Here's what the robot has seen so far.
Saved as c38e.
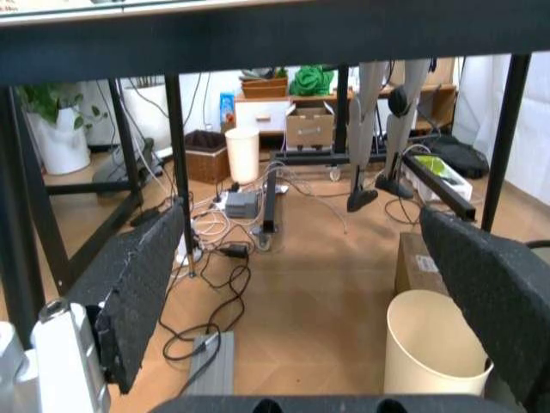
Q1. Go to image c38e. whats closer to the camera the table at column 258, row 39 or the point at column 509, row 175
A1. The table at column 258, row 39

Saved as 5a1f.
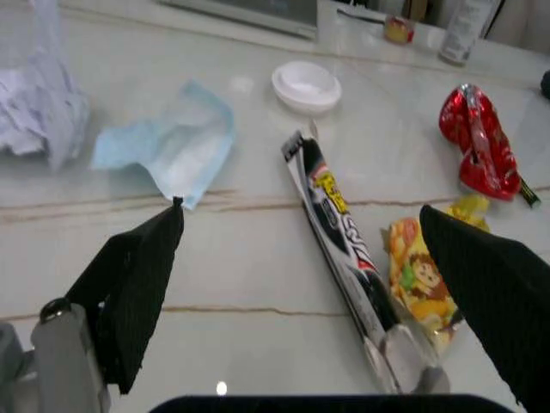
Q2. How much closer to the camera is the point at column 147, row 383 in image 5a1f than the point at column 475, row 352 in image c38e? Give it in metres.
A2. 0.505 meters

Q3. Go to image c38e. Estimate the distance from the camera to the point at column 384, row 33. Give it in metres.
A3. 0.241 meters

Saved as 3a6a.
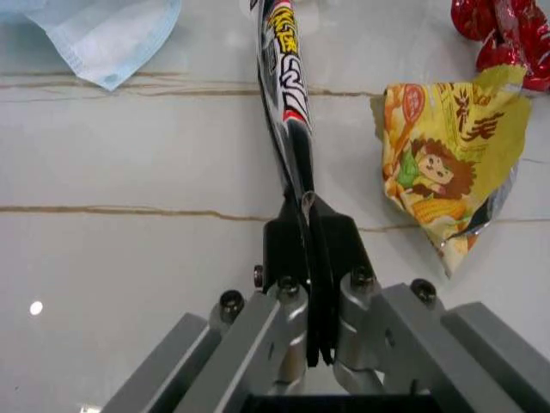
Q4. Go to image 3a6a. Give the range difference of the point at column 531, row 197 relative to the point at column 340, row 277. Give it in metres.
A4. 0.080 meters

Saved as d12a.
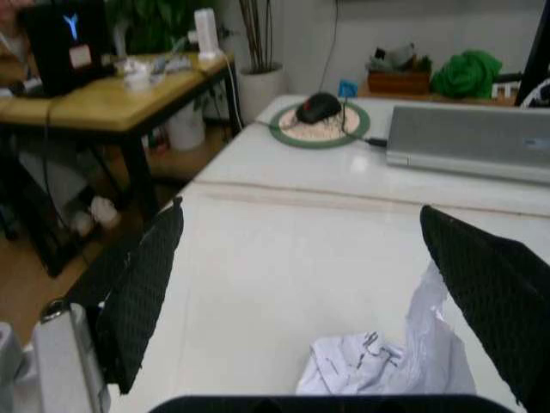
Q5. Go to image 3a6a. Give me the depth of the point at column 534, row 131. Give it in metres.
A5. 0.216 meters

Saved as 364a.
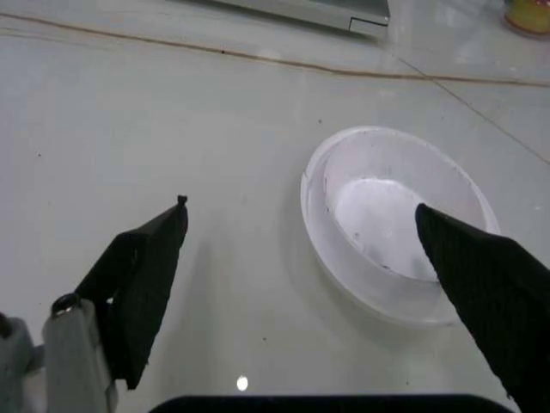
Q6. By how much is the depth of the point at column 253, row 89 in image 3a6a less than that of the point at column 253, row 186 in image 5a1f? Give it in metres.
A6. 0.077 meters

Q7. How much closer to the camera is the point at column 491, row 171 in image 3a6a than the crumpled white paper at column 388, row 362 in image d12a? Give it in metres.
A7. 0.084 meters

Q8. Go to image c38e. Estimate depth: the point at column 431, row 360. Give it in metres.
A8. 0.766 meters

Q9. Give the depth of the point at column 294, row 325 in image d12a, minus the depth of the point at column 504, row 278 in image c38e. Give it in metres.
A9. 0.192 meters

